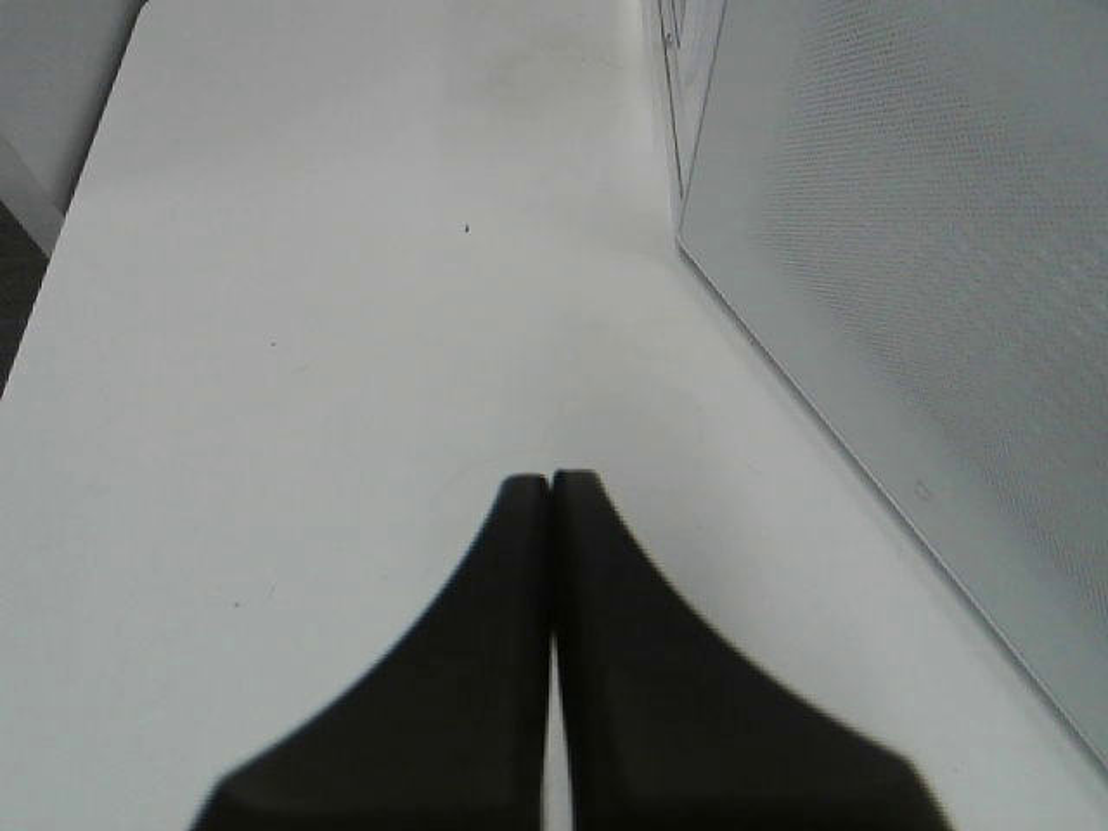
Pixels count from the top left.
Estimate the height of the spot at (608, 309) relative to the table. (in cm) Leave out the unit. 0.0
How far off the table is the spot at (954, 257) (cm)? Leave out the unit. 14.5
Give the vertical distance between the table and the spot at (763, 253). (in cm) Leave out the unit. 6.7
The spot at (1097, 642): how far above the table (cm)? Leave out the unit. 6.6
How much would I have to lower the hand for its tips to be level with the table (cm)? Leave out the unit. 25.4
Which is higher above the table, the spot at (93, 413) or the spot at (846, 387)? spot at (846, 387)
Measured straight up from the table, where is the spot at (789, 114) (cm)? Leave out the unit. 13.6
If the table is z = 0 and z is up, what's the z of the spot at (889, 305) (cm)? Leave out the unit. 10.4
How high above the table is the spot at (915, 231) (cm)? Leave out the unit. 14.1
